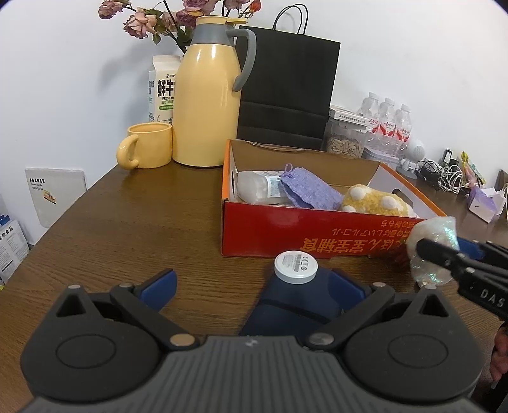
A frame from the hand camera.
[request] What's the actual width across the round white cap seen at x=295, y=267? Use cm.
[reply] 4.0 centimeters
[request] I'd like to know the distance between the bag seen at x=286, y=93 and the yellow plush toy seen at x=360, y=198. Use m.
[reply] 0.353 meters
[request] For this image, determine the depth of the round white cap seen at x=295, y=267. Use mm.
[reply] 210 millimeters
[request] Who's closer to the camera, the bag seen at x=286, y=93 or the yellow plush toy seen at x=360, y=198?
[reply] The yellow plush toy
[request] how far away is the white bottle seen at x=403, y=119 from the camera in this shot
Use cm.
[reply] 60.1 centimeters
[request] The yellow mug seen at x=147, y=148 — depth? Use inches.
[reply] 16.3 inches
